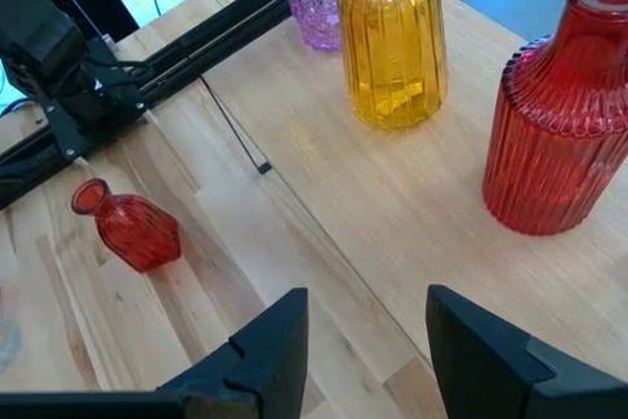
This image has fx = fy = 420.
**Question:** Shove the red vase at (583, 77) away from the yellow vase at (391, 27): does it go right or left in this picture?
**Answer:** right

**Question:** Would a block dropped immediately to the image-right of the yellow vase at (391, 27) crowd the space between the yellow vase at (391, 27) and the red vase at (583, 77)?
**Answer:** yes

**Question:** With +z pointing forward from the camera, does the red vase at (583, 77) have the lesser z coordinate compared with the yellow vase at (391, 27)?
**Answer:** yes

